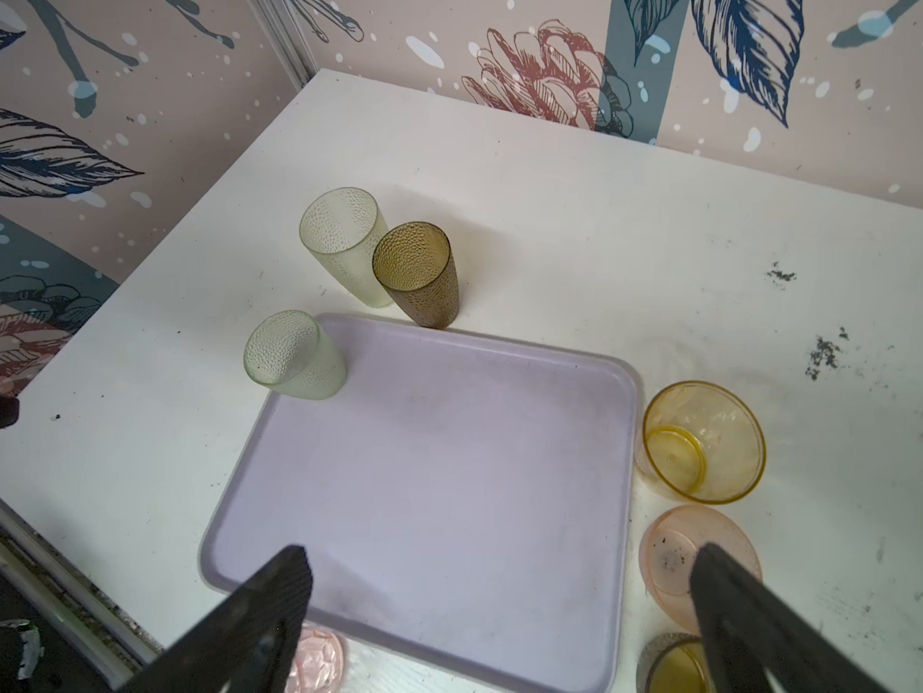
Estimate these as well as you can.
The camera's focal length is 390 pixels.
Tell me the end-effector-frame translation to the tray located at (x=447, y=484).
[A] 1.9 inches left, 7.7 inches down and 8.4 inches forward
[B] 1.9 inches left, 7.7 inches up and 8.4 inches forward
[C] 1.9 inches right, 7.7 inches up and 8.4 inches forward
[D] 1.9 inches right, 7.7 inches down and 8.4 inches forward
A
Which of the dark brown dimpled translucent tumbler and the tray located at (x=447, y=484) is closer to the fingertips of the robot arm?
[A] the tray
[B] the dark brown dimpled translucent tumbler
A
